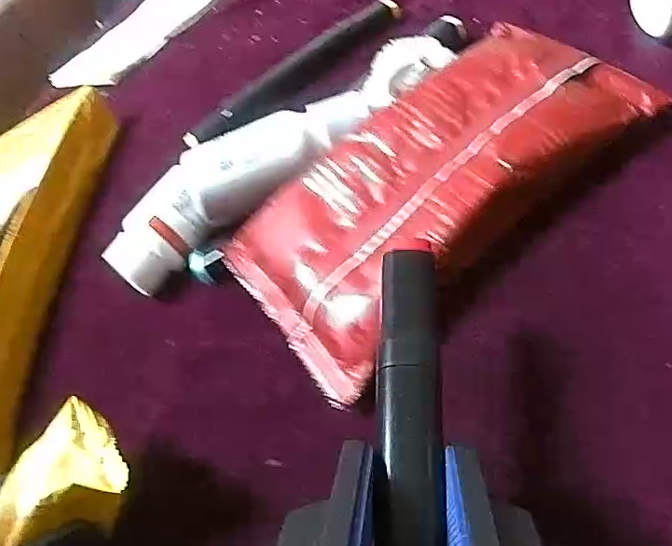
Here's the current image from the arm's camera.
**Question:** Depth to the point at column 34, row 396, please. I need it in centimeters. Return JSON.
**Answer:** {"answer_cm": 27.0}

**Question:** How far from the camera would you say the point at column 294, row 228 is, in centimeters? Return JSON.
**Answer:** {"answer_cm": 19.4}

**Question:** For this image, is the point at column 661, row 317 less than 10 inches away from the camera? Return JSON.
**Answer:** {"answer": true}

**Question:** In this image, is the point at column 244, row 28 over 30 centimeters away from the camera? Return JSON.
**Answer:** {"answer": true}

